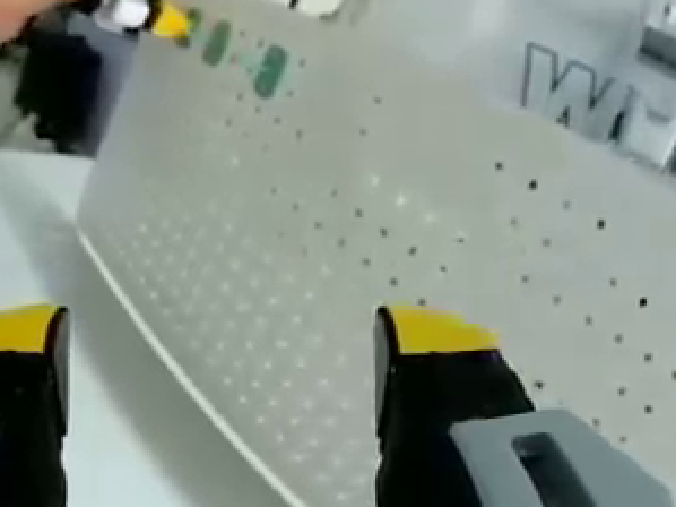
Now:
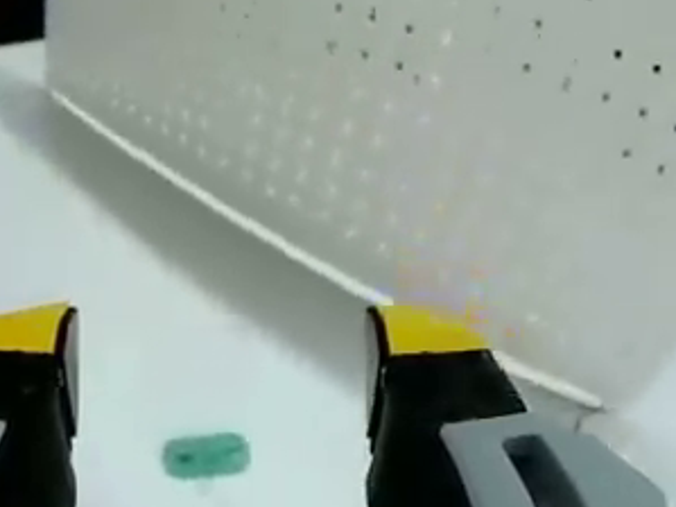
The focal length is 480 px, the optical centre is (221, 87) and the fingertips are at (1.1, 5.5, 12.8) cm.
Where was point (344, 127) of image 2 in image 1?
[339, 354]
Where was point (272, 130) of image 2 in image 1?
[272, 336]
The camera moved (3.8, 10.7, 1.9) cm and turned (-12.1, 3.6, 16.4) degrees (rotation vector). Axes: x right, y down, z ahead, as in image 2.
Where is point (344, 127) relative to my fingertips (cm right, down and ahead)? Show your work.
In image 1: (339, 354)
Lens distortion: too large to triangulate
Estimated depth: about 32.3 cm
Right of the camera: about 8.5 cm
Down from the camera: about 2.8 cm
From the fingertips = (right, down, depth) - fingertips = (8.5, 2.8, 32.3) - (1.1, 5.5, 12.8) = (7.4, -2.7, 19.5) cm
Between the fingers? no
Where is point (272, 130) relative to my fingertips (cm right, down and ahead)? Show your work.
In image 1: (272, 336)
Lens distortion: too large to triangulate
Estimated depth: about 36.6 cm
Right of the camera = (x - centre x) * depth / focal length = (272 - 221) * 36.6 / 480 = 3.9 cm
Down from the camera = (y - centre y) * depth / focal length = (130 - 87) * 36.6 / 480 = 3.3 cm
From the fingertips = (right, down, depth) - fingertips = (3.9, 3.3, 36.6) - (1.1, 5.5, 12.8) = (2.8, -2.2, 23.8) cm
Between the fingers? no
